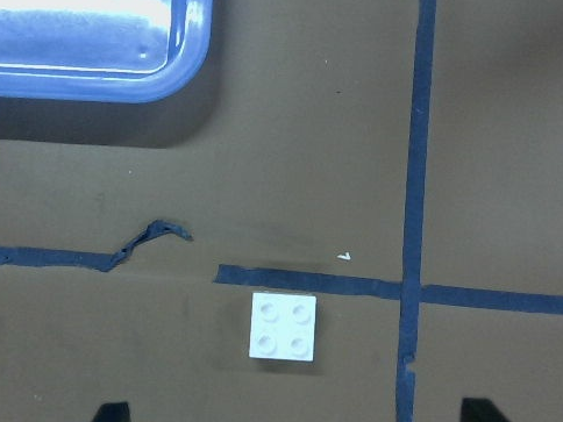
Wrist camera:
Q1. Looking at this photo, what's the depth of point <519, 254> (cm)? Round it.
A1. around 30cm

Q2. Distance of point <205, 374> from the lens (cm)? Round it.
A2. around 28cm

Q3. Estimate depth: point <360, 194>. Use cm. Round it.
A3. around 30cm

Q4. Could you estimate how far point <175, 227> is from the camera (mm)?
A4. around 288mm

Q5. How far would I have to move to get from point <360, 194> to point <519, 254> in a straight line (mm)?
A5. around 92mm

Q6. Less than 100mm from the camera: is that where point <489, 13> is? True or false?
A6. false

